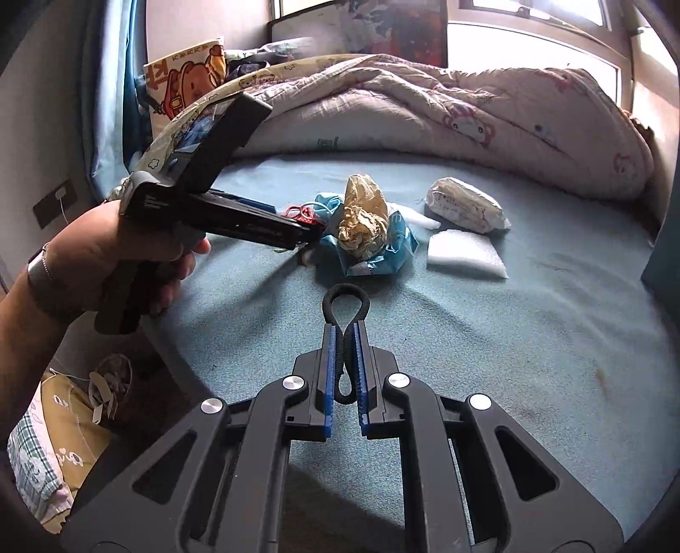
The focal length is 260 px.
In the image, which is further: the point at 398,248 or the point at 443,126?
the point at 443,126

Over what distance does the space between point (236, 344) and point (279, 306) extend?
4.4 centimetres

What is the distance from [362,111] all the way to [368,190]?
1.117 ft

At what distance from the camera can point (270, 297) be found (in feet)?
0.66

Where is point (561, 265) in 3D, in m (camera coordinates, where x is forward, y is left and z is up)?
(0.201, -0.228, 0.004)

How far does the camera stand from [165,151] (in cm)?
44.9

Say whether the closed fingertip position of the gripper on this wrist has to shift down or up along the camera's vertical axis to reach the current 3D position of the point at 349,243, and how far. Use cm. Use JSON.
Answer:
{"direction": "up", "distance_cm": 5.5}

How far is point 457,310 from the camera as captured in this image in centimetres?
17.5

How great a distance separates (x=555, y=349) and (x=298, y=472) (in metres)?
0.18

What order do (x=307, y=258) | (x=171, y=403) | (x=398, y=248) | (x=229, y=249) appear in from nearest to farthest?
(x=398, y=248)
(x=307, y=258)
(x=229, y=249)
(x=171, y=403)

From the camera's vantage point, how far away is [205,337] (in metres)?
0.17

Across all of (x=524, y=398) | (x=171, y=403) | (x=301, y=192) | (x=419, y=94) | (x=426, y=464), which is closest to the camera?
(x=426, y=464)

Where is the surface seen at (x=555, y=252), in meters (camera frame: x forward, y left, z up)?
(0.218, -0.237, 0.018)

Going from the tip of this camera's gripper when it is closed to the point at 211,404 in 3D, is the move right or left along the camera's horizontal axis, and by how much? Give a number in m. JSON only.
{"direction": "left", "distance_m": 0.038}

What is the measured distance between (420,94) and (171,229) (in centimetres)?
50.7

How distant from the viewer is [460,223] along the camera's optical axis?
0.26 m

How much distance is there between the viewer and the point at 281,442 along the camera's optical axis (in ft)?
0.17

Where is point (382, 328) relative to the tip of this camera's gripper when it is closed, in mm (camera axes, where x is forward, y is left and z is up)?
(42, -26, -3)

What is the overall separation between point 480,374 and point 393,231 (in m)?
0.12

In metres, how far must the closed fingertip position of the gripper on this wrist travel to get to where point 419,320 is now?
0.07

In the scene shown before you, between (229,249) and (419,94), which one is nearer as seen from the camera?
(229,249)

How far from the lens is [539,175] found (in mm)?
361

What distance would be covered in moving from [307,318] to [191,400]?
4.36 inches

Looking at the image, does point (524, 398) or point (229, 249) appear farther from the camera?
point (229, 249)

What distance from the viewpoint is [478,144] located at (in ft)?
1.36

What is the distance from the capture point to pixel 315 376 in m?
0.08

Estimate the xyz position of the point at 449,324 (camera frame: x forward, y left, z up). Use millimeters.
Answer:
(168, -75, -38)
